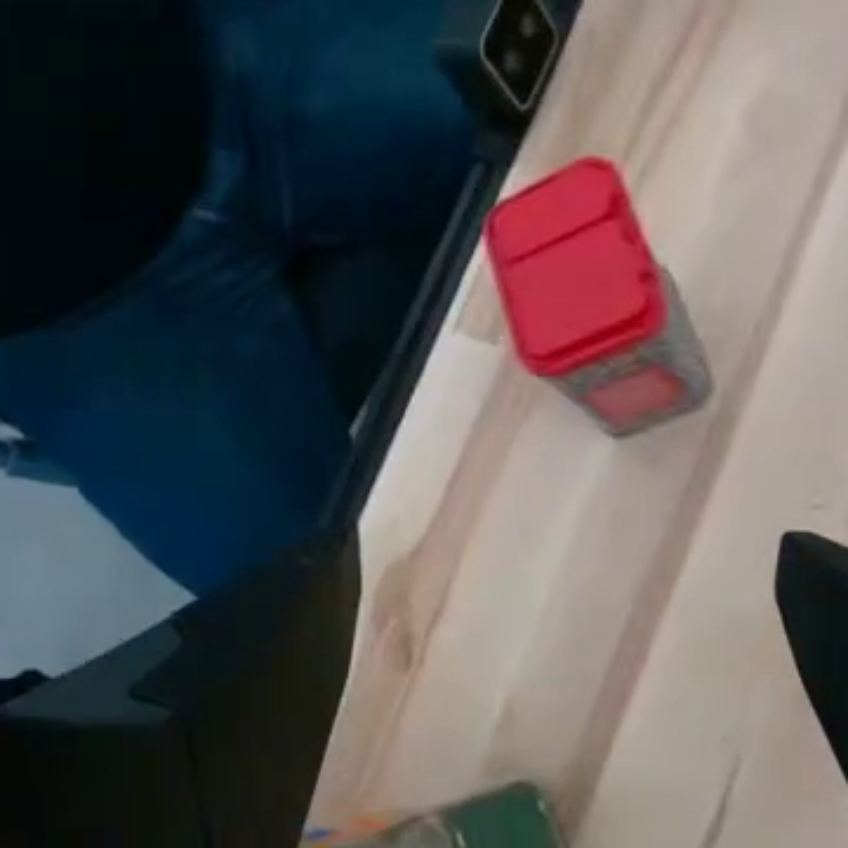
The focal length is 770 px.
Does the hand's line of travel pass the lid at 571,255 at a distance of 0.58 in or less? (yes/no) No
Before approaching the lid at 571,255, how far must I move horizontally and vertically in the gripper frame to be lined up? Right by 0.4 in / up by 0.9 in
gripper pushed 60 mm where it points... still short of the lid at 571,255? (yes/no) Yes
